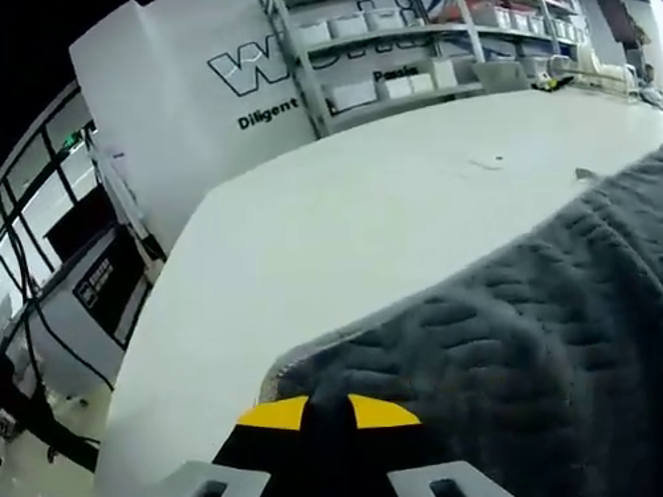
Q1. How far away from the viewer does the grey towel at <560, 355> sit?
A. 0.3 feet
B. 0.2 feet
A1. A

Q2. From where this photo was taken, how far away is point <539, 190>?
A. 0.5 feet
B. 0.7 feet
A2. B

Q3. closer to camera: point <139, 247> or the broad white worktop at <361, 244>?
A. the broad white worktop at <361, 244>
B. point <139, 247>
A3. A

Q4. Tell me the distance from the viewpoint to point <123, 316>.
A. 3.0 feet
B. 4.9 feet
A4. B

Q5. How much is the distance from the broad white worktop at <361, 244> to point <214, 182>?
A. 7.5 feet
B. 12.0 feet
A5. A

